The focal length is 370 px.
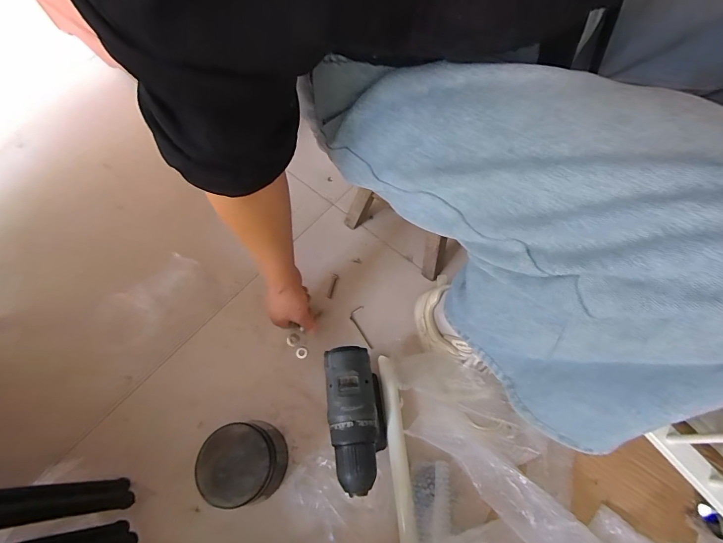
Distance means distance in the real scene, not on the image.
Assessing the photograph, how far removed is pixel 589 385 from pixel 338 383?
22.8 centimetres

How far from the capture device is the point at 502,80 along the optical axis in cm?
24.5

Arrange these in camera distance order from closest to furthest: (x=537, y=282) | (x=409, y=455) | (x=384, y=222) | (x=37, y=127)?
(x=537, y=282) < (x=409, y=455) < (x=384, y=222) < (x=37, y=127)

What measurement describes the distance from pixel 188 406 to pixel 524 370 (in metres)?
0.507

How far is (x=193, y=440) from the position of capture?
1.878 feet

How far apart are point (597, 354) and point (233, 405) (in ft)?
1.733

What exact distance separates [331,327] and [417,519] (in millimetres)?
306

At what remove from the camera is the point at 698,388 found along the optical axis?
9.32 inches

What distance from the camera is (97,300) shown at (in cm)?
84.6

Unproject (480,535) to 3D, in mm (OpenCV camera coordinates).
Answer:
(151, 337, 471)

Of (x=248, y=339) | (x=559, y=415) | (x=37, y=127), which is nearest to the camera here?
(x=559, y=415)

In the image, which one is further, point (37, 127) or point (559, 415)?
point (37, 127)

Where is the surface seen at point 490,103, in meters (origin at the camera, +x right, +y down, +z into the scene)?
(0.085, -0.110, 0.243)

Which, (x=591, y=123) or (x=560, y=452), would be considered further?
(x=560, y=452)

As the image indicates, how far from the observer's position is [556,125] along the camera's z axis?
0.710ft

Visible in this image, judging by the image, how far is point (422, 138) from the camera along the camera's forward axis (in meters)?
0.284

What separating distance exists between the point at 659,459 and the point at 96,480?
804 millimetres

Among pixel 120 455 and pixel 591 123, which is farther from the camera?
pixel 120 455

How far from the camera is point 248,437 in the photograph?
489 mm

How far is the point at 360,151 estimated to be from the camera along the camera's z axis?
1.111 feet

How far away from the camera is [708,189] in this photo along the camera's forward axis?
16.4 cm

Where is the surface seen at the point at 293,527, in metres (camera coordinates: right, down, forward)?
(-0.094, 0.353, 0.508)

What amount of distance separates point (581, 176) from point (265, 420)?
0.546m
